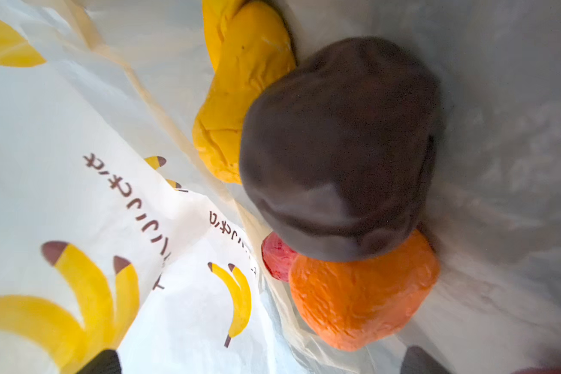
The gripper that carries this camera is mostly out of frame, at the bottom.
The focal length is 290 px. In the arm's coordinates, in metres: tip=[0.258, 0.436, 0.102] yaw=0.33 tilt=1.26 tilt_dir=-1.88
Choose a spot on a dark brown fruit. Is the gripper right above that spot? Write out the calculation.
Dark brown fruit: at (338, 147)
Where the gripper would land: (394, 276)
Gap right in the picture ≈ -0.039 m
Gap up in the picture ≈ 0.039 m
Picture right, in the arm's axes = (cos(yaw), sin(yaw)) = (cos(0.33), sin(0.33)) = (0.946, 0.324)
Picture up, in the arm's axes = (-sin(yaw), cos(yaw)) = (-0.324, 0.946)
Move = gap right · picture right + gap up · picture up = -0.039 · (0.946, 0.324) + 0.039 · (-0.324, 0.946) = (-0.050, 0.024) m
Goal = tip + move = (0.258, 0.436) + (-0.050, 0.024) = (0.208, 0.460) m
Distance to move = √((-0.050)² + 0.024²) = 0.055 m
Lined up (within 0.02 m)? 0.055 ≥ 0.02, so no
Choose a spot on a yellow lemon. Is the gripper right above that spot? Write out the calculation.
Yellow lemon: at (237, 98)
Where the gripper would land: (394, 276)
Gap right in the picture ≈ -0.090 m
Gap up in the picture ≈ -0.012 m (as if seen from straight overhead; perspective puts the point's pixel above the landing spot)
Picture right, in the arm's axes = (cos(yaw), sin(yaw)) = (cos(0.33), sin(0.33)) = (0.946, 0.324)
Picture up, in the arm's axes = (-sin(yaw), cos(yaw)) = (-0.324, 0.946)
Move = gap right · picture right + gap up · picture up = -0.090 · (0.946, 0.324) + (-0.012) · (-0.324, 0.946) = (-0.081, -0.041) m
Goal = tip + move = (0.258, 0.436) + (-0.081, -0.041) = (0.177, 0.395) m
Distance to move = √((-0.081)² + (-0.041)²) = 0.091 m
Lined up (within 0.02 m)? 0.091 ≥ 0.02, so no
